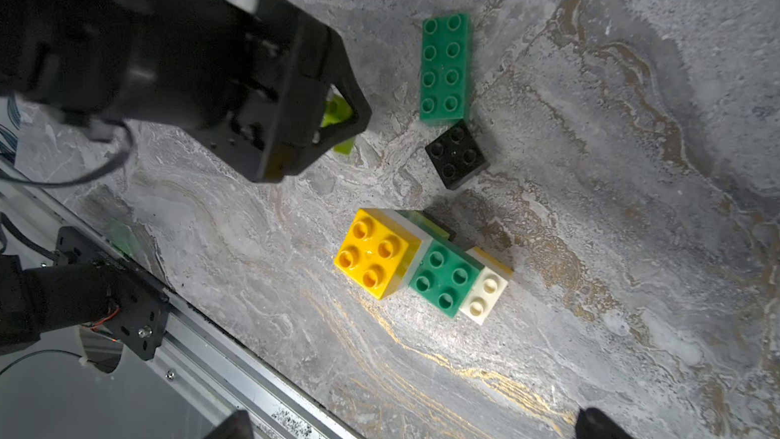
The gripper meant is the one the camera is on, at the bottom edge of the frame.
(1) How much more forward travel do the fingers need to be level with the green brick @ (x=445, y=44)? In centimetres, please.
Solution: 19.7
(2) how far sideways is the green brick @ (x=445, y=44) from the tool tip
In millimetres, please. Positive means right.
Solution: 16
